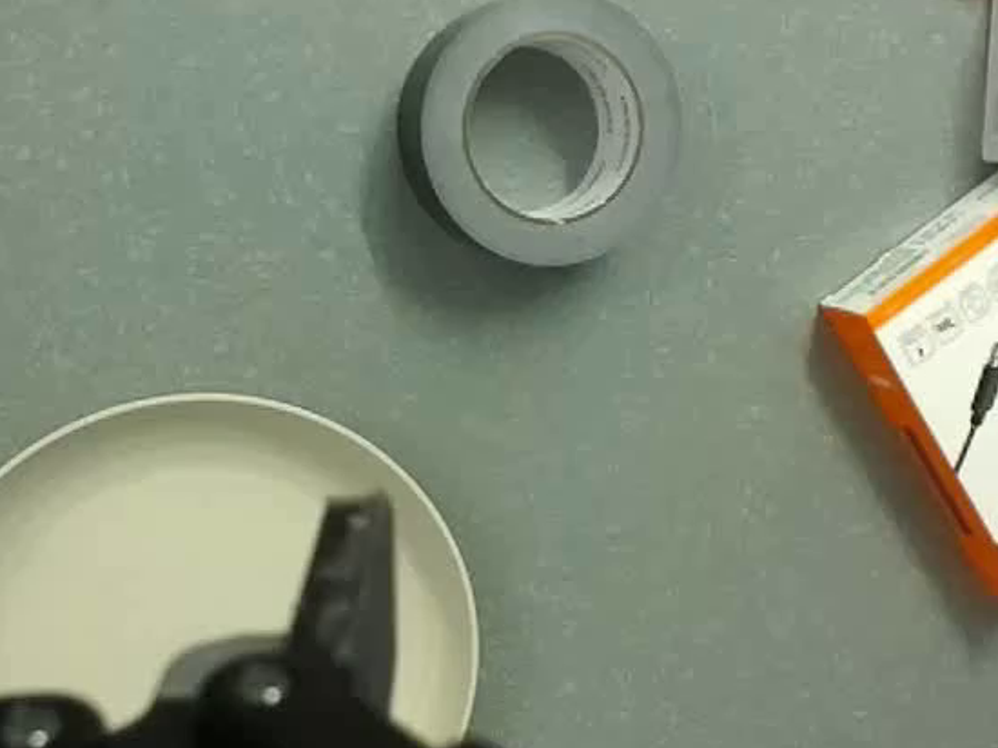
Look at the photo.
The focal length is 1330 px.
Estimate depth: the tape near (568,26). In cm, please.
The tape near (568,26) is at a depth of 56.2 centimetres.
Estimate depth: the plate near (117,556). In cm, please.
The plate near (117,556) is at a depth of 60.1 centimetres.
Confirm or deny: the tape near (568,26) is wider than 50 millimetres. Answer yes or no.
yes
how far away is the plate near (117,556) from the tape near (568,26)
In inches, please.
Measured point to point, the tape near (568,26) and the plate near (117,556) are 12.1 inches apart.
